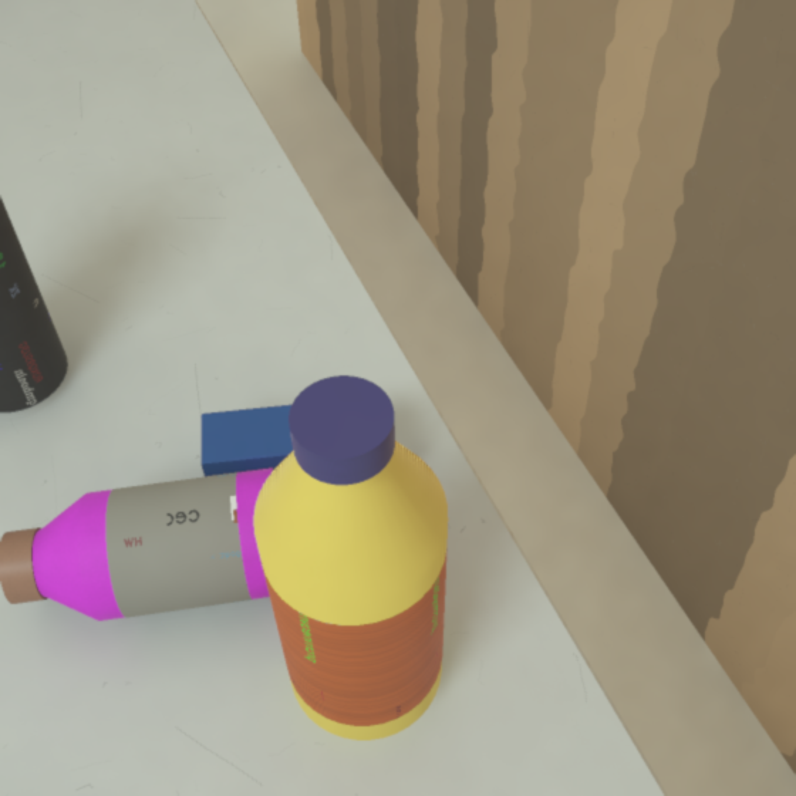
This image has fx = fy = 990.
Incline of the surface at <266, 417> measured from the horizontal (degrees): 0°
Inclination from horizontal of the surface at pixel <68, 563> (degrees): 46°
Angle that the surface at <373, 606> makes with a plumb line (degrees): 0°
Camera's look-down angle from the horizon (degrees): 51°
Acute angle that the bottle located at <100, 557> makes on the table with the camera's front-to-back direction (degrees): 83°
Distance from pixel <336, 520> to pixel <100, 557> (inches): 5.5 inches
